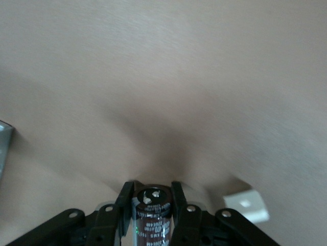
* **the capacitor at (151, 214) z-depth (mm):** 128
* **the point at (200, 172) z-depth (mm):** 153
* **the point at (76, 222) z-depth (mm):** 104
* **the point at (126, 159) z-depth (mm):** 156
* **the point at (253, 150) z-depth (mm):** 145
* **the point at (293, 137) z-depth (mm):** 140
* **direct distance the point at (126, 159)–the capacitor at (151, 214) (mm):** 47
